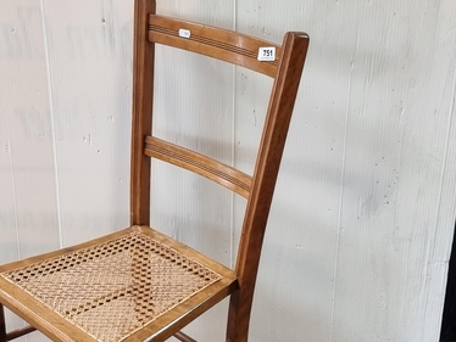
Q1. I want to know how far the cane woven seat panel at pixel <114, 285> is from the camera.
A1. 2.07 m.

Q2. What's the distance from my viewpoint to point <304, 298>?
A2. 2.40 m.

Q3. What is the distance between the camera and point <140, 280>?
A3. 2.08 m.

Q4. Please verify whether the lens is less than 1 m from the chair back post at pixel <268, 167>.
A4. No.

Q5. distance from camera to the horizontal back slat at pixel <213, 43>?
A5. 2.02 m.

Q6. is the chair backrest at pixel <192, 160> further away than 4 m from cam
A6. No.

Q7. What is the Euclidean distance between the chair backrest at pixel <192, 160> and the horizontal back slat at pixel <213, 43>?
A7. 0.24 m.

Q8. Can you tell how far point <283, 71> is from the camera?
A8. 1.89 m.

